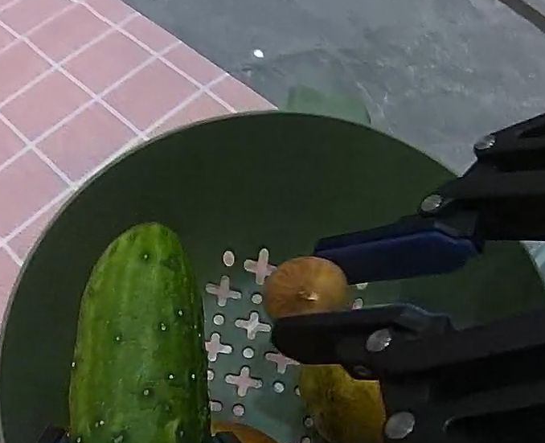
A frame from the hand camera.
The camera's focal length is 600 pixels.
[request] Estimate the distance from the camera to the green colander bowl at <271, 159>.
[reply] About 239 millimeters from the camera.
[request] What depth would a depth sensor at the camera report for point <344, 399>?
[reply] Its depth is about 203 millimeters.
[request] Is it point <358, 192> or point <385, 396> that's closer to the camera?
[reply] It's point <385, 396>.
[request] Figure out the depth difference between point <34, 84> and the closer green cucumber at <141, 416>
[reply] Something like 196 millimeters.
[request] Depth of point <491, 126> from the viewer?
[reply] It's 894 millimeters away.
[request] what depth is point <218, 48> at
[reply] Around 911 millimeters.
